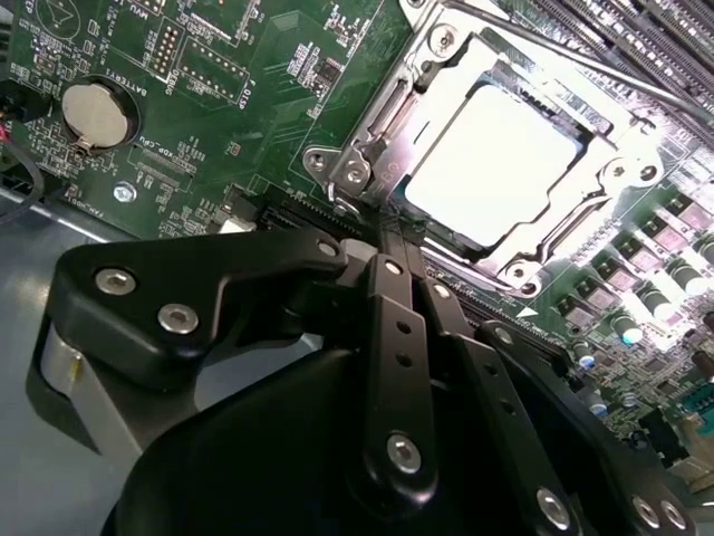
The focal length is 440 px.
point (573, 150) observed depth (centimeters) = 13
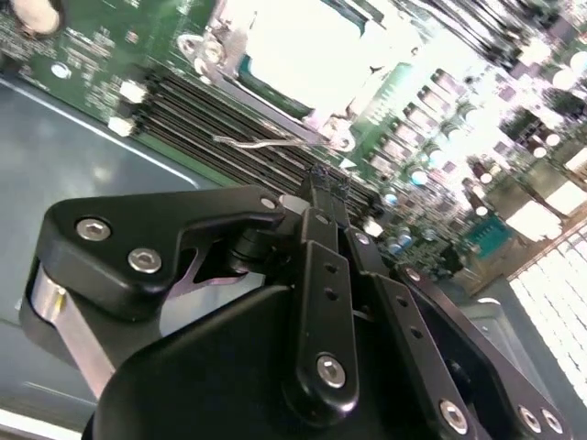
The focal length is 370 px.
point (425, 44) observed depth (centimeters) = 17
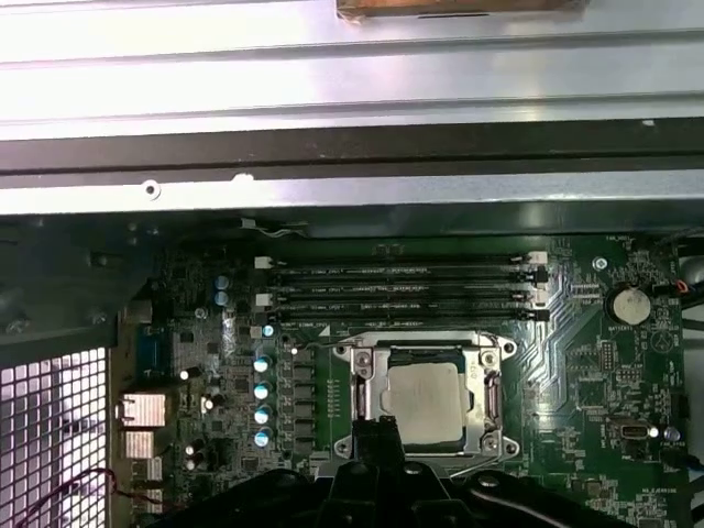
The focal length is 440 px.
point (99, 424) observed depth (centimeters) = 21
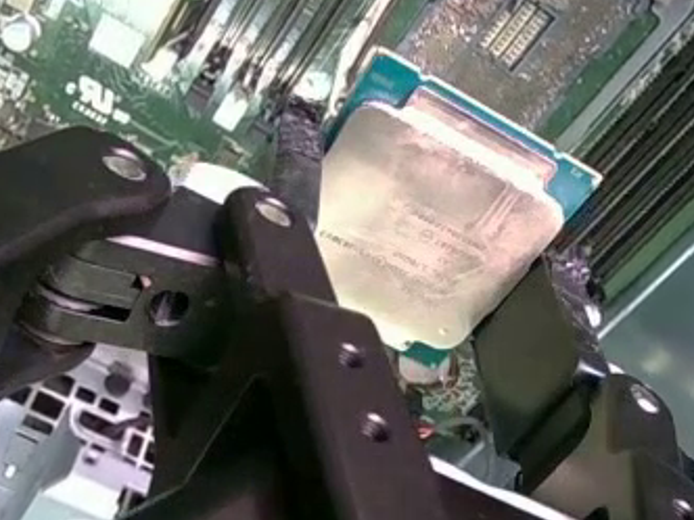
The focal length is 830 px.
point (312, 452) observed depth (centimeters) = 7
